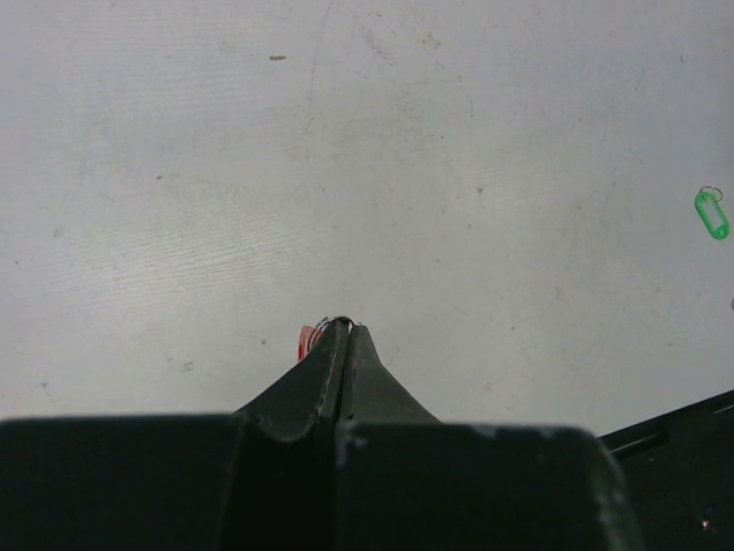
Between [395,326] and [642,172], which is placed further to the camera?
[642,172]

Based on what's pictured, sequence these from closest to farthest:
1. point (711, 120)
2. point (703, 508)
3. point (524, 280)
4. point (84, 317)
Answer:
1. point (84, 317)
2. point (524, 280)
3. point (703, 508)
4. point (711, 120)

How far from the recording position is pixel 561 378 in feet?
1.222

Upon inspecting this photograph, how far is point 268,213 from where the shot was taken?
0.326 m

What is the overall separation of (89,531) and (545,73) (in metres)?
0.445

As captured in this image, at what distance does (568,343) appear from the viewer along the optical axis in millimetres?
377

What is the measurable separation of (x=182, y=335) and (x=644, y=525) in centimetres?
40.6

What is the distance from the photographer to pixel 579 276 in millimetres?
384

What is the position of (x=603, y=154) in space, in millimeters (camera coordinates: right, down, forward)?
(208, -107, 400)

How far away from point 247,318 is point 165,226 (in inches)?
3.29

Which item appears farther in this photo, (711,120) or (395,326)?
(711,120)

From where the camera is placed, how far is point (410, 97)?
36.0 cm

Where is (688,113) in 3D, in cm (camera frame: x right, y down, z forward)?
(30.3, -15.2, 42.7)

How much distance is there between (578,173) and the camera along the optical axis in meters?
0.392

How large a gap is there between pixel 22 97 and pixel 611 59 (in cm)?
46.8

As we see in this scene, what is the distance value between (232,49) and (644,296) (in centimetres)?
39.5

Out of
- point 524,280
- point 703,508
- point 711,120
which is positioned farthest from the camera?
point 711,120

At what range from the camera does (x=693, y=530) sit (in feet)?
1.283

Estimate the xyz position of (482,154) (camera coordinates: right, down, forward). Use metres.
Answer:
(0.095, -0.099, 0.371)

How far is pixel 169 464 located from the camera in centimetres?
3.2

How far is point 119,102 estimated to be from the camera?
30.8 centimetres

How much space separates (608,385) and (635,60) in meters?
0.296
